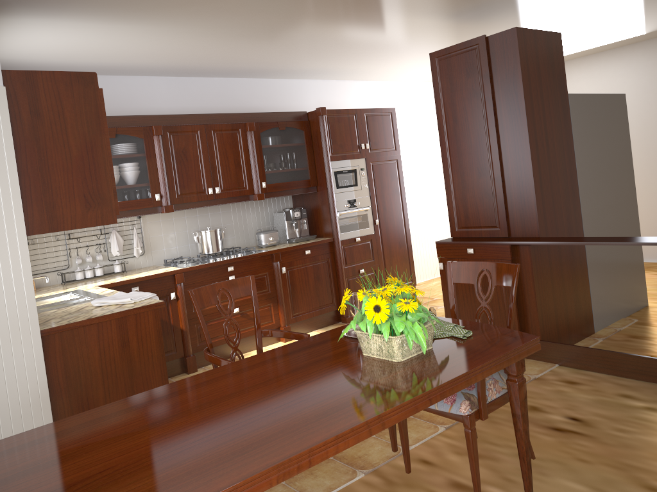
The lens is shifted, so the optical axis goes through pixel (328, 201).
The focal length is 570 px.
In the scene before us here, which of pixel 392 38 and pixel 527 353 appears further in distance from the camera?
pixel 392 38

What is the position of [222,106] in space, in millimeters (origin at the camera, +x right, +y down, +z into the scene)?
(-1003, -896, 5357)

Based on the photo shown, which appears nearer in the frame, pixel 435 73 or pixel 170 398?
pixel 170 398

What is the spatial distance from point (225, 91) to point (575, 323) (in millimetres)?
3595

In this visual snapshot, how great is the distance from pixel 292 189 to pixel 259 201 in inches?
18.2

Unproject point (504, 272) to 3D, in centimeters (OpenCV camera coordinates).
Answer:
(67, 27, 216)

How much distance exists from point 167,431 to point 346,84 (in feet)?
17.3

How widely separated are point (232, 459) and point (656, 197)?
639 cm

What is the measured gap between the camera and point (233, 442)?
132 cm

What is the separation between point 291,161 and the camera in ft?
17.2

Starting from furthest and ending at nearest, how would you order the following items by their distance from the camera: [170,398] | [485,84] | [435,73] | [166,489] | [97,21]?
[435,73] → [485,84] → [97,21] → [170,398] → [166,489]

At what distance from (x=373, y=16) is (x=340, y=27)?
286 millimetres

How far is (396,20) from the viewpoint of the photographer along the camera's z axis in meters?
4.13

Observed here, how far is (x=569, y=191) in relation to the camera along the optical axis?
13.1ft

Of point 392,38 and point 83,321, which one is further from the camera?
point 392,38

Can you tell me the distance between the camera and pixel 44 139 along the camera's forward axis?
8.92 feet

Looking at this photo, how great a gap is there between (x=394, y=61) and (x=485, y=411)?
4.28 metres

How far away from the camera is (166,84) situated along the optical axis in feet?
16.5

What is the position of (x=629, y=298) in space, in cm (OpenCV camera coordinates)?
(238, 78, 448)

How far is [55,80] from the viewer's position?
2762 mm

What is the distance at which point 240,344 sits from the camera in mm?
4717

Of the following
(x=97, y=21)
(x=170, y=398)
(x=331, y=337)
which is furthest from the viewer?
(x=97, y=21)

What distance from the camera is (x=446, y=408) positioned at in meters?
1.91
